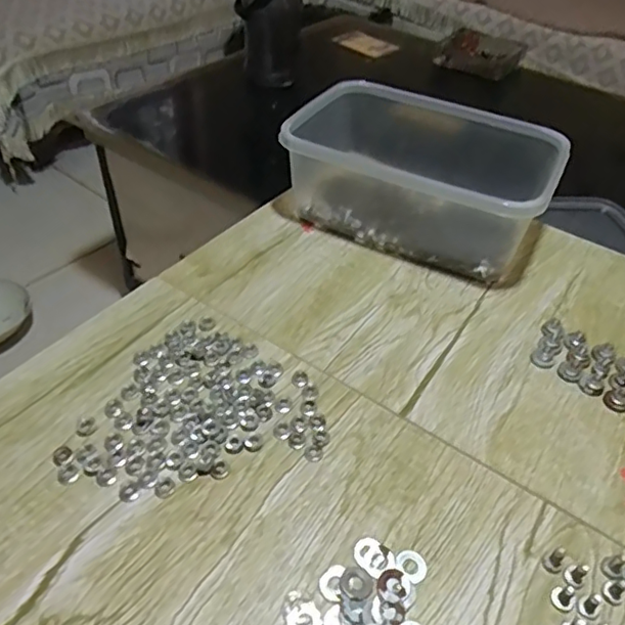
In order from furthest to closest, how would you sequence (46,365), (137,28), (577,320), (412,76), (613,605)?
1. (137,28)
2. (412,76)
3. (577,320)
4. (46,365)
5. (613,605)

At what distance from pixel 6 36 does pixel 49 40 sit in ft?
0.31

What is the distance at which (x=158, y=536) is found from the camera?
346 mm

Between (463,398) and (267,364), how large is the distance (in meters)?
0.14

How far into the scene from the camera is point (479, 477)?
14.95 inches

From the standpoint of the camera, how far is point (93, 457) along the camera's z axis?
37.8 centimetres

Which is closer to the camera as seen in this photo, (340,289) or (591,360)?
(591,360)

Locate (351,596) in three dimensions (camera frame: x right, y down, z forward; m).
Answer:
(0.021, 0.153, 0.325)

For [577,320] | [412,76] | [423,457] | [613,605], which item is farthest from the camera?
[412,76]

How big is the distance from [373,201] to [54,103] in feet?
3.44

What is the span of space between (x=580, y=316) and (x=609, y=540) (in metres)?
0.20

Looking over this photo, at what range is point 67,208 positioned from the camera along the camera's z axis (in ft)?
4.93

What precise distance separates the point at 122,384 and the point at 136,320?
63 mm

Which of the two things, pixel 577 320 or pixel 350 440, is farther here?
pixel 577 320

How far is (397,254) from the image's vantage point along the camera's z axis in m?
0.54

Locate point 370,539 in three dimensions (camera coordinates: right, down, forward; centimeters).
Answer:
(3.4, 13.2, 34.8)

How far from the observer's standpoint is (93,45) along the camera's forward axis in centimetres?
134.4

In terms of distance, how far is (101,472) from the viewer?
0.37 m

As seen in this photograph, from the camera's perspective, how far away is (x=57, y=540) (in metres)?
0.34

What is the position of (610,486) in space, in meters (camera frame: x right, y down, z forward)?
(0.192, 0.112, 0.376)

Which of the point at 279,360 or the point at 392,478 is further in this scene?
the point at 279,360

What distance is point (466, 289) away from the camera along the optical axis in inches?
20.12

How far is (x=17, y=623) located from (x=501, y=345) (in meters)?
0.36
